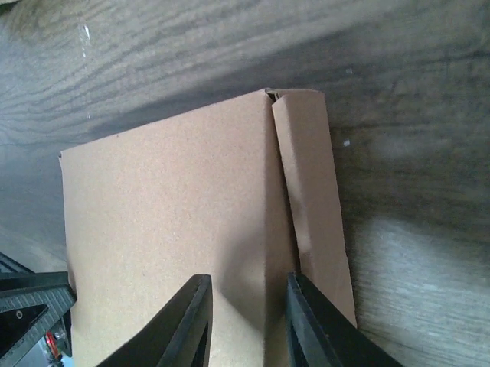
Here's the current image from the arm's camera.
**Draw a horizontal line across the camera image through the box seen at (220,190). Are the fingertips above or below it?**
The fingertips appear below the box seen at (220,190) in the camera image.

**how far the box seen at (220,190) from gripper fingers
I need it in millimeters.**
Estimated at 36 mm.

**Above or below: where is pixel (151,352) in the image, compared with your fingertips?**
In the image, pixel (151,352) is below the fingertips.

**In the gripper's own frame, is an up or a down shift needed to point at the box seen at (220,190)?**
Move the gripper up.

